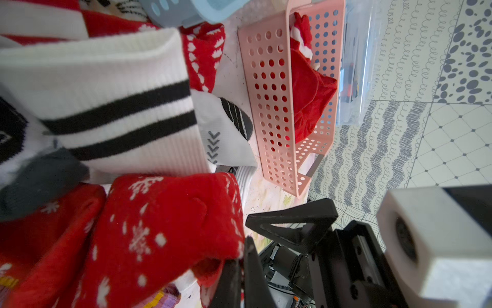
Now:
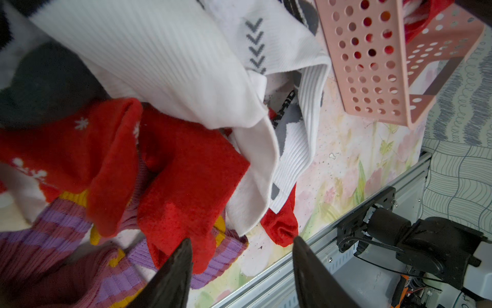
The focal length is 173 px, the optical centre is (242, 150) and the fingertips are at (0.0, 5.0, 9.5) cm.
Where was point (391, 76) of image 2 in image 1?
[288, 160]
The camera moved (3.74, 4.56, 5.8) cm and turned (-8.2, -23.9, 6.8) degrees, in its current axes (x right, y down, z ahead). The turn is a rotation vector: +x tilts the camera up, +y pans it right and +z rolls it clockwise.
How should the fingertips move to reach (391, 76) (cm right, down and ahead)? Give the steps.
Match in image 1: (288, 160)
Lens distortion: small, but non-square pixels can throw off triangulation
Depth ≈ 18.9 cm
Right of the camera ≈ 16.3 cm
Down from the camera ≈ -7.5 cm
Offset = (right, down, depth) − fingertips = (16.3, -7.5, 18.9) − (0.0, 5.0, 9.5) = (16.3, -12.5, 9.4) cm
Is that point where the fingertips would close? no
